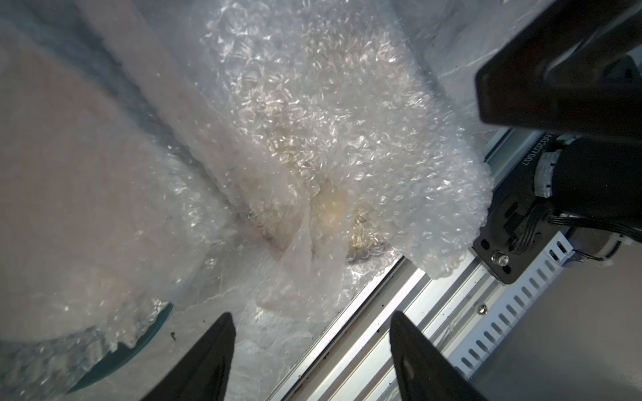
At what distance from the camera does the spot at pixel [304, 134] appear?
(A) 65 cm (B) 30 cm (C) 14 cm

C

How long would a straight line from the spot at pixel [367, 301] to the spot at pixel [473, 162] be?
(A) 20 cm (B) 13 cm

B

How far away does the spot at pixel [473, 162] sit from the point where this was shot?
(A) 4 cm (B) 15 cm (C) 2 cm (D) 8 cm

B

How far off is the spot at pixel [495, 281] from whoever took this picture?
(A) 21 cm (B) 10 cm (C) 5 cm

A

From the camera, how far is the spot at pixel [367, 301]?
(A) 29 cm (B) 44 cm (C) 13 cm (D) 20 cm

D

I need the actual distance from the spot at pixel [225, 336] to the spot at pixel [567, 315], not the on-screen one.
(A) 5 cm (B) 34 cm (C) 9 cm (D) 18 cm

B

